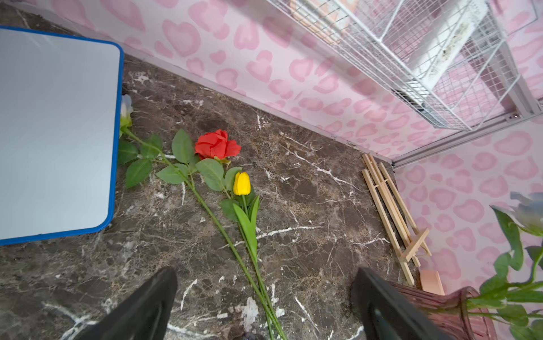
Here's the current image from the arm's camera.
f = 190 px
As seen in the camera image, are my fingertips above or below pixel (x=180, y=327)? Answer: In the camera image, the fingertips are above pixel (x=180, y=327).
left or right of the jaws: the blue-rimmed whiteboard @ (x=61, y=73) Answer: The answer is left.
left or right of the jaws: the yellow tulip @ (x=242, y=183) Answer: The answer is left.
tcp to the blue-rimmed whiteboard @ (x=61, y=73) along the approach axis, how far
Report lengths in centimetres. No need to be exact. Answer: Something like 26 centimetres.
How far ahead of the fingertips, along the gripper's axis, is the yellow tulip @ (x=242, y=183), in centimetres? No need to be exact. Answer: About 26 centimetres, forward only.
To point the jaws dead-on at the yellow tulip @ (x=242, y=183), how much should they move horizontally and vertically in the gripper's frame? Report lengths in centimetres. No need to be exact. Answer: Go 5 centimetres to the left and 11 centimetres down.
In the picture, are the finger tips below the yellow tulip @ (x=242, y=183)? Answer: Yes.
